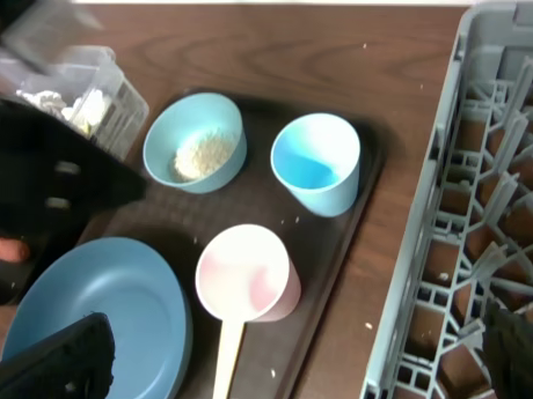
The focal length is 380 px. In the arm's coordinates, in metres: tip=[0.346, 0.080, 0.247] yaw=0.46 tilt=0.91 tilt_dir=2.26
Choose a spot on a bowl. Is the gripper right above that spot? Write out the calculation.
Bowl: pixel (203, 117)
Where the gripper would land: (373, 375)
Error right in the picture ≈ -0.175 m
Error up in the picture ≈ 0.282 m
Picture right, in the arm's axes = (cos(yaw), sin(yaw)) = (cos(0.46), sin(0.46)) = (0.896, 0.444)
Picture up, in the arm's axes = (-sin(yaw), cos(yaw)) = (-0.444, 0.896)
Move = error right × picture right + error up × picture up = -0.175 × (0.896, 0.444) + 0.282 × (-0.444, 0.896) = (-0.282, 0.175) m
Target = tip + move = (0.346, 0.080) + (-0.282, 0.175) = (0.064, 0.255) m
Length of the move = √((-0.282)² + 0.175²) = 0.332 m
Lined up (within 0.02 m)? 0.332 ≥ 0.02, so no
